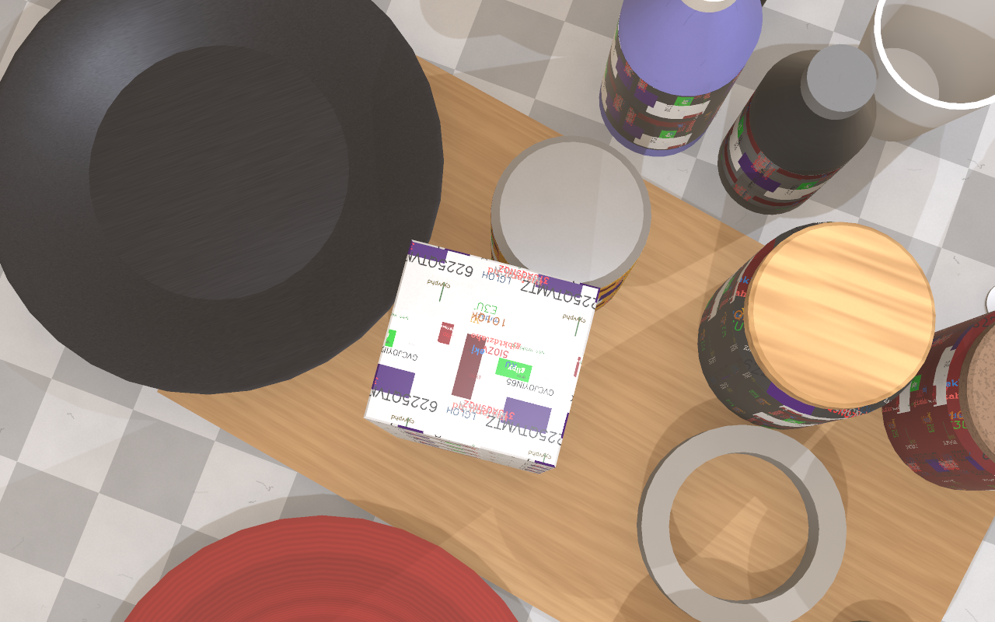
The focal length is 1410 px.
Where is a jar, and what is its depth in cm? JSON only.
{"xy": [817, 327], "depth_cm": 61.5}
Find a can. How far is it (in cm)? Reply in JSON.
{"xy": [571, 213], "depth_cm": 64.7}
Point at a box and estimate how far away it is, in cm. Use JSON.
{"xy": [481, 358], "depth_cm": 55.1}
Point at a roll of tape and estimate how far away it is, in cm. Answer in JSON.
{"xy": [813, 495], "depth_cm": 71.7}
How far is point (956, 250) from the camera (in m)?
0.760
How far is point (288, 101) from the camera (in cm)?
76.2
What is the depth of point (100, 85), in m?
0.760
